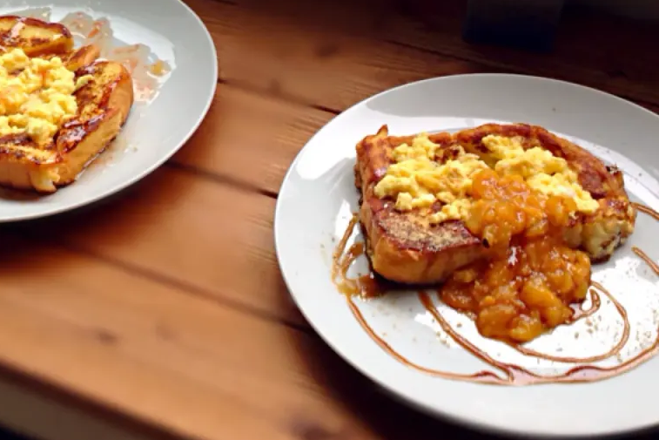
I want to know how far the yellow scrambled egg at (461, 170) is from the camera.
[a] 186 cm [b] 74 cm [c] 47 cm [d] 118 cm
[b] 74 cm
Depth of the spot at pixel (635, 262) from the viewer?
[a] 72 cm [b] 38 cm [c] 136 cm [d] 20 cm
[a] 72 cm
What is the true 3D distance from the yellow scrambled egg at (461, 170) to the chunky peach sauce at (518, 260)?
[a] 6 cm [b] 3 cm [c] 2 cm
[a] 6 cm
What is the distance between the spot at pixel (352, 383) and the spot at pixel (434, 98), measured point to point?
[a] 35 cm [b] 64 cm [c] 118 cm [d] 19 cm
[d] 19 cm
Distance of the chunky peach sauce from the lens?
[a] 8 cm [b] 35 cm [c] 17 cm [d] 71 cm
[d] 71 cm
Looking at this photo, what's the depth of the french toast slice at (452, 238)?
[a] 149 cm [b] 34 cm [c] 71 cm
[c] 71 cm
